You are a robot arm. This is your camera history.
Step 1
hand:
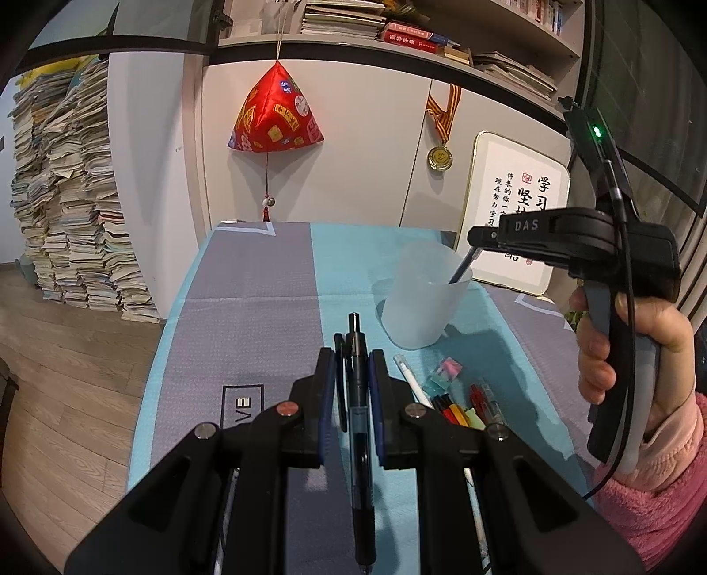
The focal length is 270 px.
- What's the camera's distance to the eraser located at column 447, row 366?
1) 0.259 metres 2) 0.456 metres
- 1) 0.259 metres
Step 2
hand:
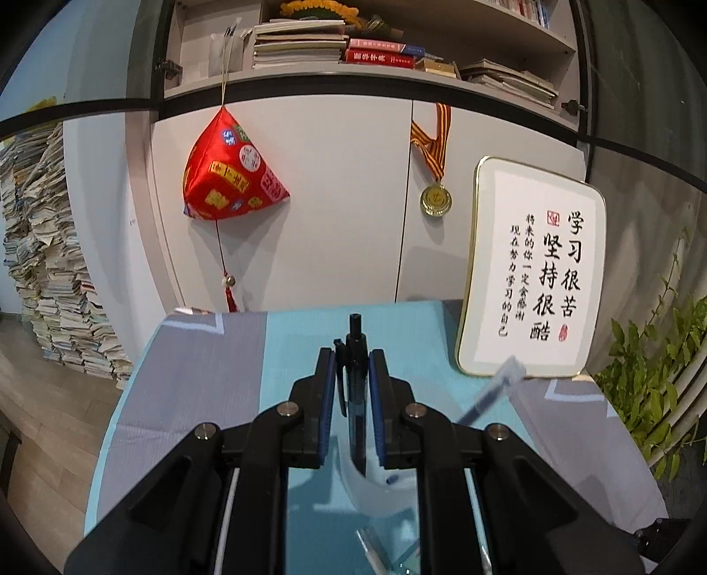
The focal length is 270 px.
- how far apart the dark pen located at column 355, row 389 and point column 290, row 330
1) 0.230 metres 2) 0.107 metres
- 1) 0.230 metres
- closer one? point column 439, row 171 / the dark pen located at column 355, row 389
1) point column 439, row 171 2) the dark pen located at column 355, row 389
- 2) the dark pen located at column 355, row 389
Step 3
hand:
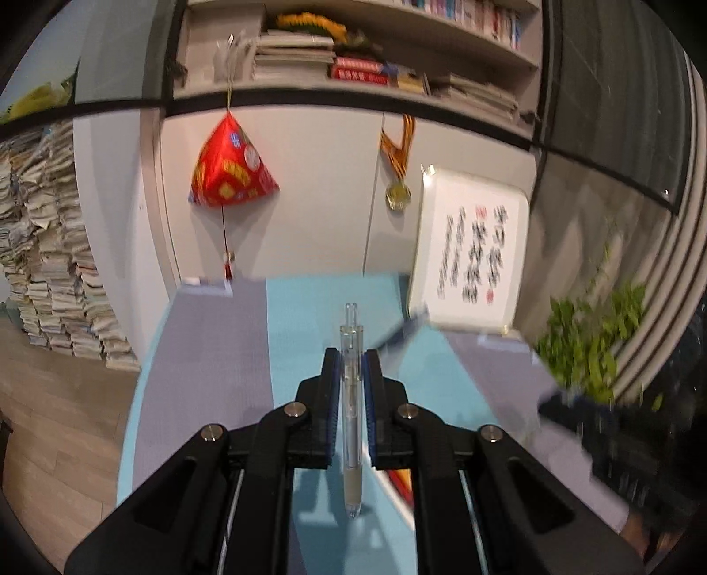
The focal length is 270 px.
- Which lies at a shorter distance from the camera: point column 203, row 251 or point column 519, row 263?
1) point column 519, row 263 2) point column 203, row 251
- 1) point column 519, row 263
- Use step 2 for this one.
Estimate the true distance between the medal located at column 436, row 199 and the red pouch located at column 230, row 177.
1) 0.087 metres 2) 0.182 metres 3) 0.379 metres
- 3) 0.379 metres
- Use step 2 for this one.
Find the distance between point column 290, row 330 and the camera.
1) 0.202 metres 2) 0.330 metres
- 2) 0.330 metres
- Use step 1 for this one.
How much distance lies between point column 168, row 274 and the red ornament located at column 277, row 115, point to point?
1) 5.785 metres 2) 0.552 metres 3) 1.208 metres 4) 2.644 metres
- 2) 0.552 metres
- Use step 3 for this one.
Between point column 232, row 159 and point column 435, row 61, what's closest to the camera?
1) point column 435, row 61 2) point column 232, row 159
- 2) point column 232, row 159
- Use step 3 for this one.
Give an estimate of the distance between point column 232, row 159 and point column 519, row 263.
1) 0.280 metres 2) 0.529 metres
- 2) 0.529 metres
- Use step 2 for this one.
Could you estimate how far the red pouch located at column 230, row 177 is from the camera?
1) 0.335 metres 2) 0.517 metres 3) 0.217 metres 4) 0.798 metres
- 1) 0.335 metres
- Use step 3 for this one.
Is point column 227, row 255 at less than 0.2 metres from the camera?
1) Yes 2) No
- 2) No
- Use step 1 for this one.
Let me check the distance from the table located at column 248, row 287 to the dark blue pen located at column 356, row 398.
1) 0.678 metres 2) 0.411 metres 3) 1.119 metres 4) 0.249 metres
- 4) 0.249 metres
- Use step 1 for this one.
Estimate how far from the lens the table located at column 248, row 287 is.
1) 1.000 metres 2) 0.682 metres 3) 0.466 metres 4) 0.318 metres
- 4) 0.318 metres
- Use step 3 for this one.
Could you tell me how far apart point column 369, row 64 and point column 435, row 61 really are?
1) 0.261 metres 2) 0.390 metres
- 2) 0.390 metres
